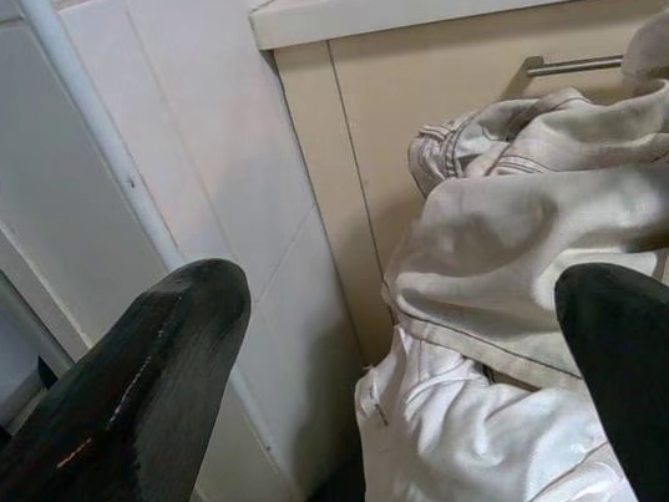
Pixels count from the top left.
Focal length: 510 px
1. Now determine: the spot at (523, 399) or the spot at (188, 121), which is farther from the camera?
spot at (188, 121)
2. Now determine: the spot at (247, 287) or the spot at (627, 385), which is farther from the camera?
spot at (247, 287)
3. Now determine: the spot at (659, 365) or the spot at (369, 52), which is farther from the camera?
spot at (369, 52)
4. Quick check: how far is the spot at (188, 121) from the spot at (627, 385), in cm? Digits only.
34.9
5. What distance separates the spot at (26, 183) from the camera, in cm? Digits only.
33.1
